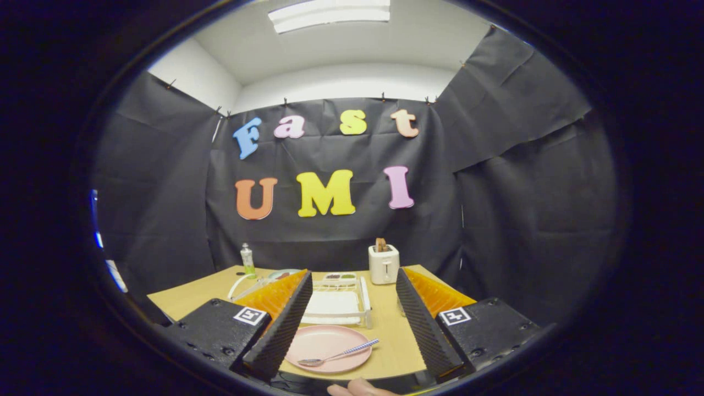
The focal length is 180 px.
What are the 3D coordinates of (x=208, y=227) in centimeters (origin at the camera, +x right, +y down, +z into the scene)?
(-105.6, 20.4, 90.7)

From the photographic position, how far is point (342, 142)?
1.091 meters

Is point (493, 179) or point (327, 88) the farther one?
point (327, 88)

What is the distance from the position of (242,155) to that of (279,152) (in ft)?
0.961

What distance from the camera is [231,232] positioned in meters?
0.959

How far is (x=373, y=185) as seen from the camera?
3.541ft

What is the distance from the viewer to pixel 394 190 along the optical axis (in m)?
1.081

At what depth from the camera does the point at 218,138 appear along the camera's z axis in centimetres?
100.7

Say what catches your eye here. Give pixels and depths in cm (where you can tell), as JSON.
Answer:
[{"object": "white dish rack", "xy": [336, 304], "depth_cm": 48.5}, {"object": "metal spoon", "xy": [336, 356]}, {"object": "small green-capped bottle", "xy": [247, 259], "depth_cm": 72.1}, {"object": "white toaster", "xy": [383, 263], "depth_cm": 68.9}, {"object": "wooden table", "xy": [388, 338]}, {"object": "white basket", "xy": [250, 286]}]

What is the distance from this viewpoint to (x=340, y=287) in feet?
2.148

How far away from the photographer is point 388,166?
1.099m

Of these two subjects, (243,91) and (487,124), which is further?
(243,91)

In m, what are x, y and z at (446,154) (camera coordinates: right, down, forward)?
(0.638, -0.394, 1.111)

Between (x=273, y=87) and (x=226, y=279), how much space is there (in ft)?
6.453

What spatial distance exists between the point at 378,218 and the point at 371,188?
0.688 ft

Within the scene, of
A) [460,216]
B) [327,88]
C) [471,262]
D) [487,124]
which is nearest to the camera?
[487,124]

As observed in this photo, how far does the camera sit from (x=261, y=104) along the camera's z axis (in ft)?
4.073

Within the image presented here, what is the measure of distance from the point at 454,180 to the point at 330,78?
5.027ft
